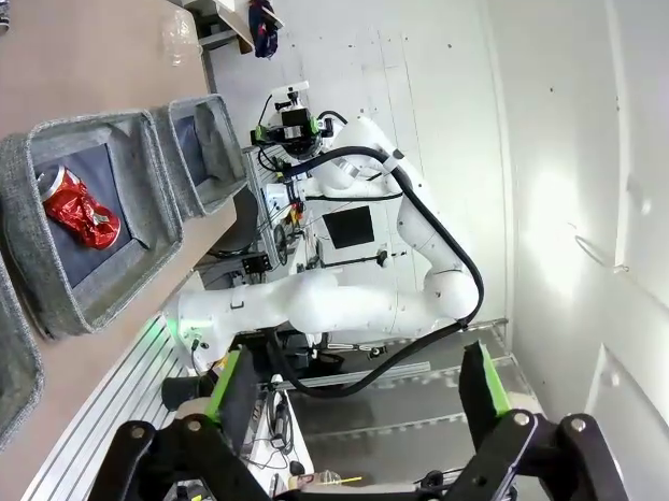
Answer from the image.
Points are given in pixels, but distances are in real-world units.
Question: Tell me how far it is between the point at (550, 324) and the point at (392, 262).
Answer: 5.4 ft

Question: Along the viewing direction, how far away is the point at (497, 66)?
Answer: 10.4 ft

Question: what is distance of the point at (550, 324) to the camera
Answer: 9.9 ft

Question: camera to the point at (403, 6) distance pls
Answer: 10.0 ft

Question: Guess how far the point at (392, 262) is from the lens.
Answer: 12.7 ft

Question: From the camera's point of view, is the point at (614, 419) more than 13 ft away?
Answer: no

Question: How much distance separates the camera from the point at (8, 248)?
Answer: 1.0 ft

